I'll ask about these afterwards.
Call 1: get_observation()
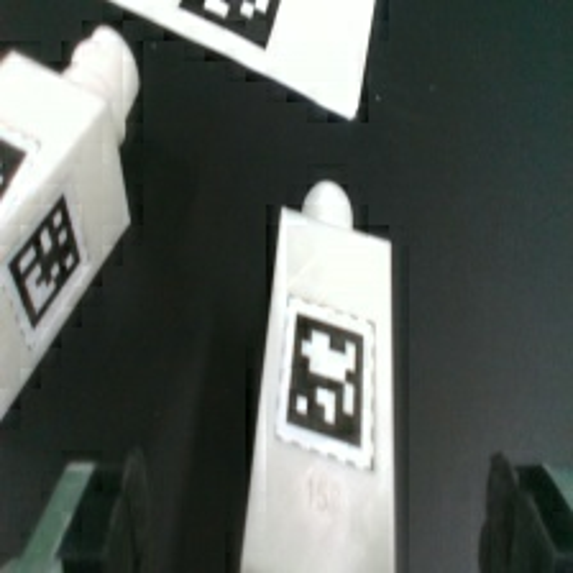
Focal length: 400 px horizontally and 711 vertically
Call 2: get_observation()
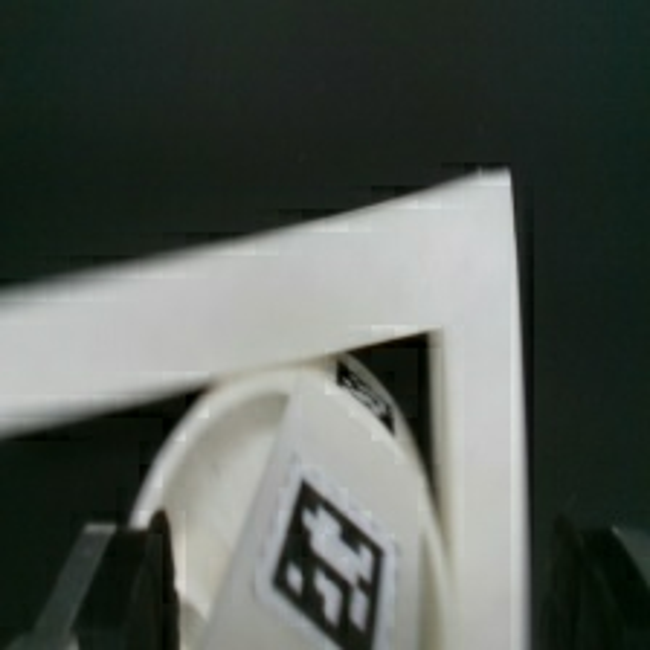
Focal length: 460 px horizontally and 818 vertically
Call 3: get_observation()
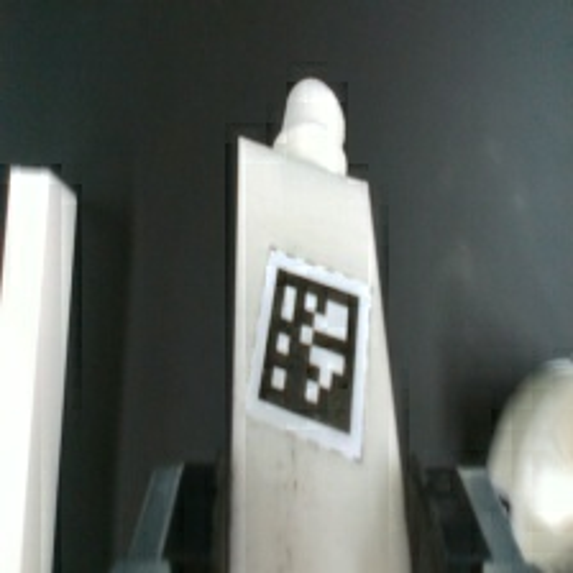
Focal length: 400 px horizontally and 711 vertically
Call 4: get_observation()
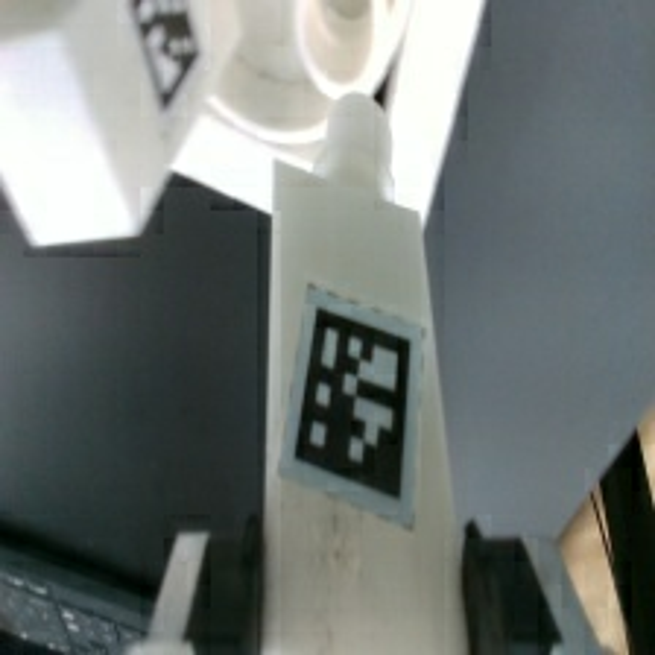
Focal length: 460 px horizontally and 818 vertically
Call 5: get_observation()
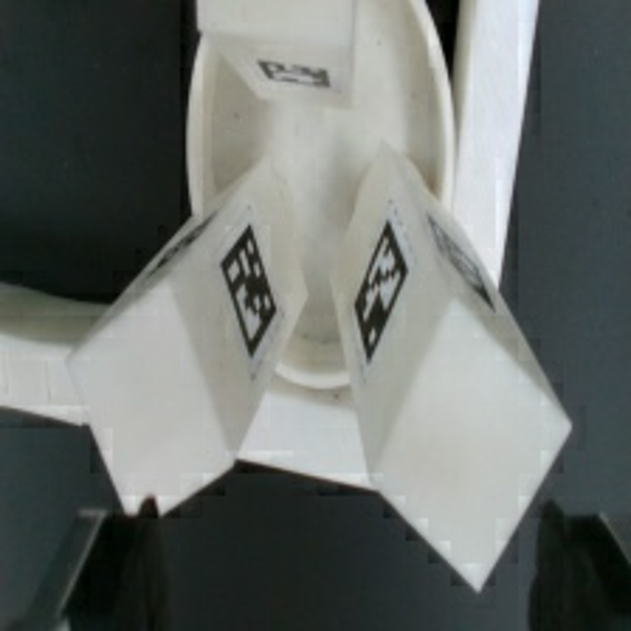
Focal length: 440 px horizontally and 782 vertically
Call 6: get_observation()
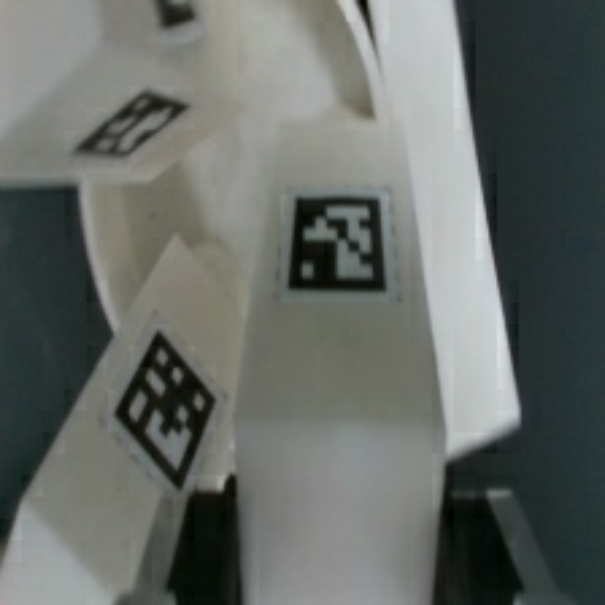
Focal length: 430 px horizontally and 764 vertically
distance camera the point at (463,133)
~12.1 centimetres
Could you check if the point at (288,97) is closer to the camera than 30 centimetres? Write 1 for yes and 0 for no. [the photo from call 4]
1
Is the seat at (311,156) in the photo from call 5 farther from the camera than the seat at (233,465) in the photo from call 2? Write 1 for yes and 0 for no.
1
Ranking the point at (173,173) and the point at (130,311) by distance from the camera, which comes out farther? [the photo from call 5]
the point at (173,173)
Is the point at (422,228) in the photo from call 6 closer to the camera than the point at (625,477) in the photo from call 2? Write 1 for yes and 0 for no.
1
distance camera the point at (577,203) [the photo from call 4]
~21.5 centimetres
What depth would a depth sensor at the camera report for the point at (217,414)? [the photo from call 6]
~12.4 centimetres
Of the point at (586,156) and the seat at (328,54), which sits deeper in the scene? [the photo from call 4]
the point at (586,156)
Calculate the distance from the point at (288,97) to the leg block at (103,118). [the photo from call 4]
~8.2 centimetres
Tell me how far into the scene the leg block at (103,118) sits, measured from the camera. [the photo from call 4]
~12.0 centimetres
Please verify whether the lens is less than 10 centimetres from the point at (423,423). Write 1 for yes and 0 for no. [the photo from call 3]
0
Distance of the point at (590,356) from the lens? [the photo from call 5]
~20.4 centimetres
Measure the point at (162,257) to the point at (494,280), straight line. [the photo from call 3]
~20.1 centimetres
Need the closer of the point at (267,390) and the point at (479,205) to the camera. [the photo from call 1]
the point at (267,390)
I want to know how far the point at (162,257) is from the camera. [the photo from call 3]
~24.1 centimetres
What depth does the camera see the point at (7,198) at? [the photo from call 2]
~15.5 centimetres
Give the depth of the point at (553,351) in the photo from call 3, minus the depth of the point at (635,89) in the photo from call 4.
5.6 centimetres
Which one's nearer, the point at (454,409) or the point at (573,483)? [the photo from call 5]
the point at (454,409)
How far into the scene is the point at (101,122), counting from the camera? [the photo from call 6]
~9.5 centimetres
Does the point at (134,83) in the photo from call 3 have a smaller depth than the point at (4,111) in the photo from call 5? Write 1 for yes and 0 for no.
0
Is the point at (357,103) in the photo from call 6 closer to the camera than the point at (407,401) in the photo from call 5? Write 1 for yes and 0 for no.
0
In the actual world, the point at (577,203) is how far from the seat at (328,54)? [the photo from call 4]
~12.4 centimetres
